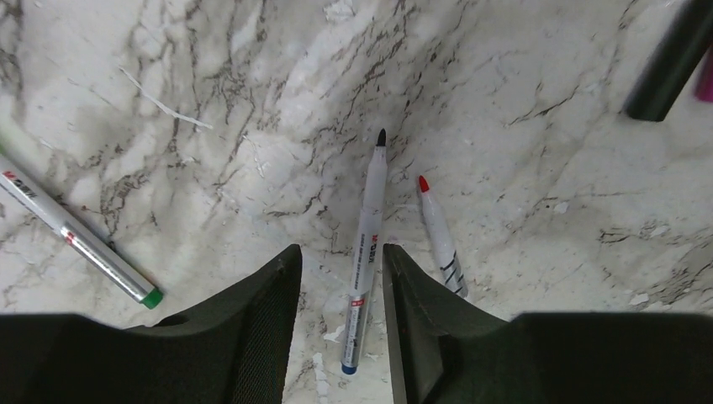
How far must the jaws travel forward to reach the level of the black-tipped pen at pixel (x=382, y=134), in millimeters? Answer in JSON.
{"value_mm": 37}
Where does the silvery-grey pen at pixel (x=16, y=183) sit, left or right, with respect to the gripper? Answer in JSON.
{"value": "left"}
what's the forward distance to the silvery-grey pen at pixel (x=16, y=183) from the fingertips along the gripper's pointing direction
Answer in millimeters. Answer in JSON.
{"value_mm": 34}
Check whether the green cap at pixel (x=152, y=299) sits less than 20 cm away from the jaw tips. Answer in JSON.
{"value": true}
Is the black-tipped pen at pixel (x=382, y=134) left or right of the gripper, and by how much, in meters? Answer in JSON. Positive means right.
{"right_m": 0.017}
